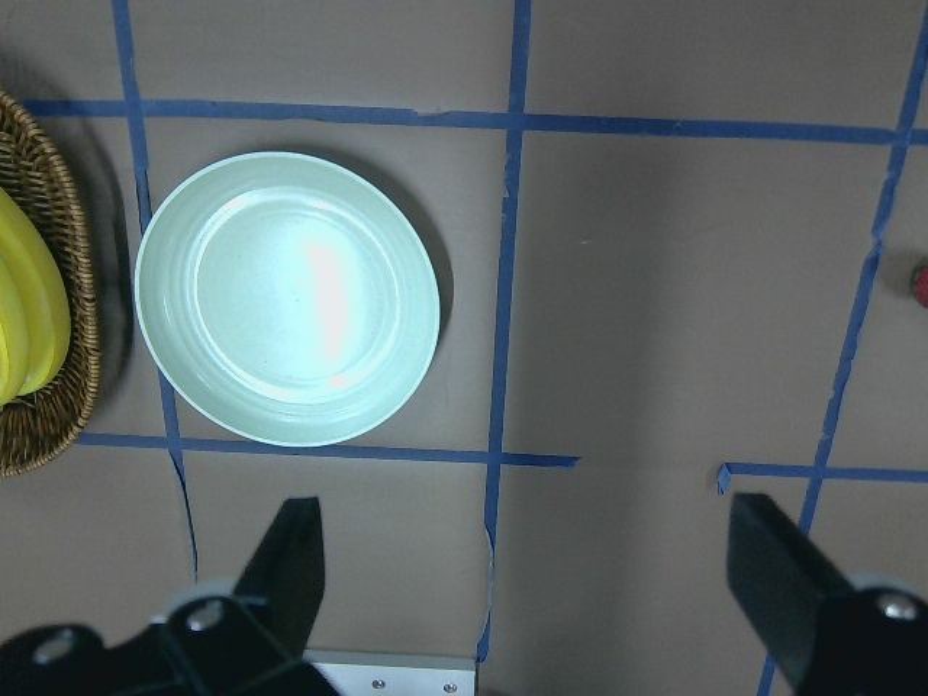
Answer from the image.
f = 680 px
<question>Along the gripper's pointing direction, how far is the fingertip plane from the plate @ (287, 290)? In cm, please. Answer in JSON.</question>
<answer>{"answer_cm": 29.7}</answer>
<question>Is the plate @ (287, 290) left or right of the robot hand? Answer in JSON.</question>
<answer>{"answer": "left"}</answer>
